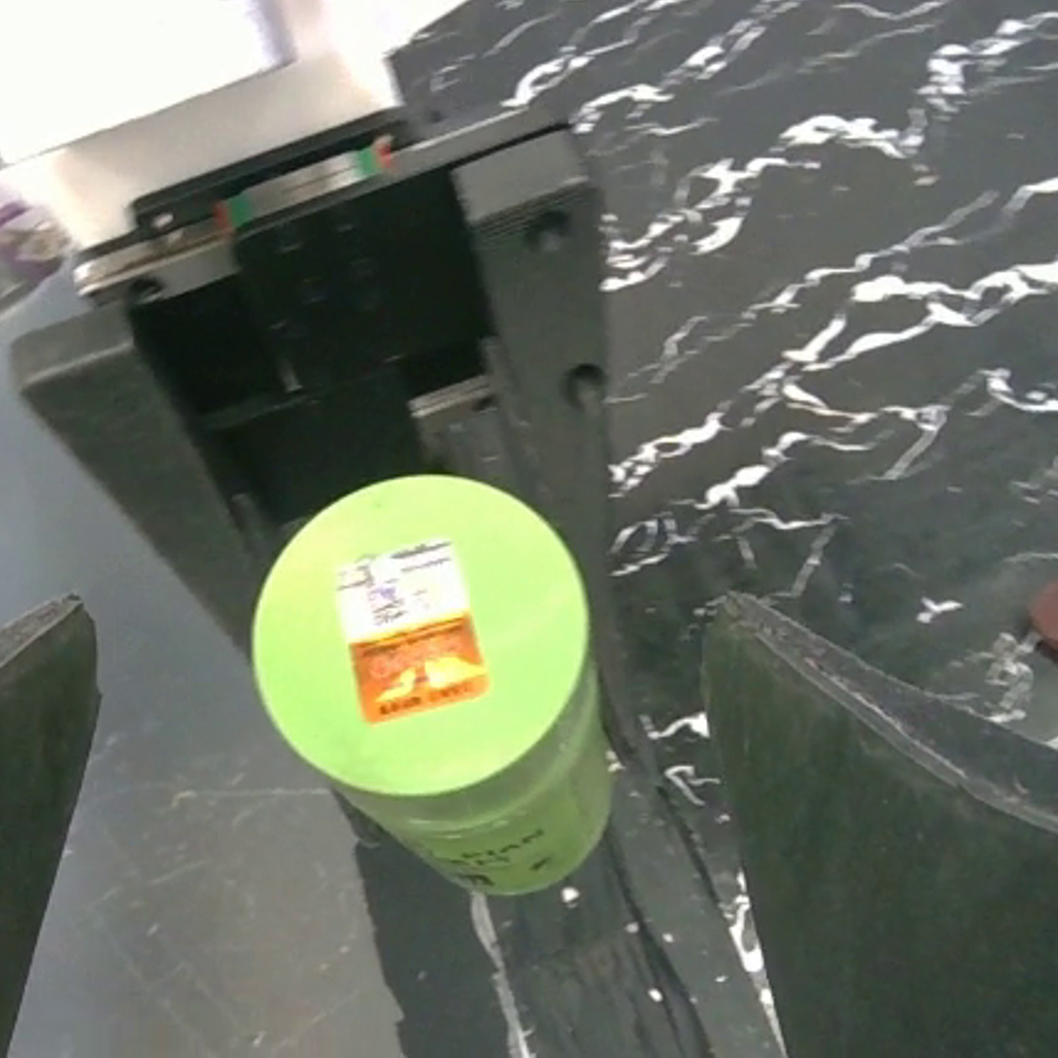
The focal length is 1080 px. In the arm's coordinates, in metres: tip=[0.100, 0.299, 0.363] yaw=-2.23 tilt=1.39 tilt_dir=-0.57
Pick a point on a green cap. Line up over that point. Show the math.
Green cap: pixel (428, 545)
Where the gripper would land: (419, 628)
Error right in the image ≈ 0.001 m
Error up in the image ≈ 0.013 m
Image right, in the arm's axes = (cos(yaw), sin(yaw)) = (cos(-2.23), sin(-2.23)) = (-0.612, -0.790)
Image up, in the arm's axes = (-sin(yaw), cos(yaw)) = (0.790, -0.612)
Move = error right * image right + error up * image up = 0.001 * (-0.612, -0.790) + 0.013 * (0.790, -0.612) = (0.010, -0.009) m
New position = tip + move = (0.100, 0.299) + (0.010, -0.009) = (0.110, 0.290) m
Length of the move = sqrt(0.010^2 + (-0.009)^2) = 0.013 m
Lined up before moving (within 0.02 m)? 0.013 < 0.02, so yes
